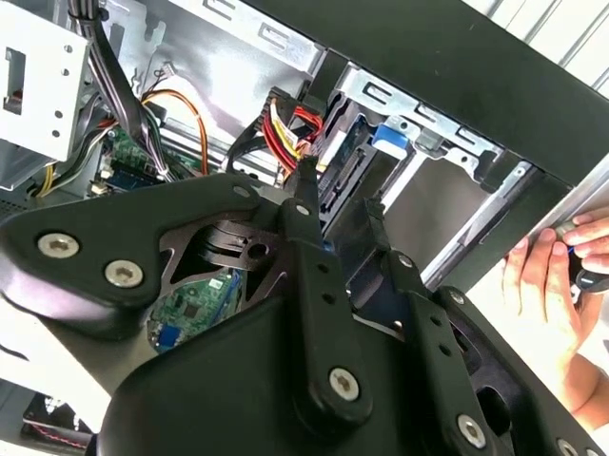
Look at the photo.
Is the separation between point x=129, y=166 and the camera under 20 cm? No.
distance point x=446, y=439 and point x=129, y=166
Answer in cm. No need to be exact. Roughly 34 cm.
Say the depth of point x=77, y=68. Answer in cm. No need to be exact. The camera is 16 cm from point x=77, y=68.
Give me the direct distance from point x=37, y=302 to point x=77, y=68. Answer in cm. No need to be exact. The distance is about 13 cm.
